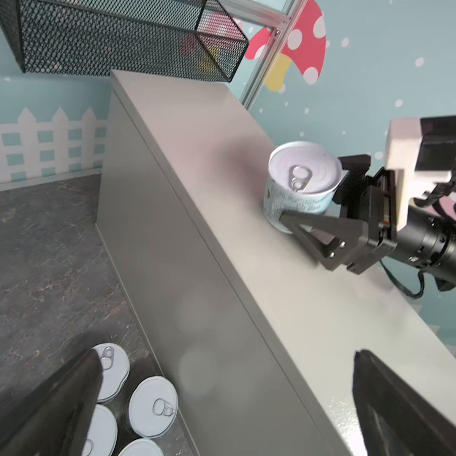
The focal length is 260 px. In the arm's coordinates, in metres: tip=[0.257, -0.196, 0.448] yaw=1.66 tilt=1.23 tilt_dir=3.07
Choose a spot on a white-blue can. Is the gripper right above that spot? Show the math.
White-blue can: at (304, 170)
Going straight down, the gripper lands at: (110, 441)
Gap right in the image ≈ 0.103 m
Gap up in the image ≈ 0.186 m
Image right, in the arm's axes = (cos(yaw), sin(yaw)) = (cos(1.66), sin(1.66)) = (-0.089, 0.996)
Image up, in the arm's axes = (-sin(yaw), cos(yaw)) = (-0.996, -0.089)
Move = gap right × image right + gap up × image up = 0.103 × (-0.089, 0.996) + 0.186 × (-0.996, -0.089) = (-0.194, 0.086) m
New position = tip + move = (0.257, -0.196) + (-0.194, 0.086) = (0.063, -0.110) m
Distance to move = √((-0.194)² + 0.086²) = 0.212 m
Lined up (within 0.02 m)? 0.212 ≥ 0.02, so no
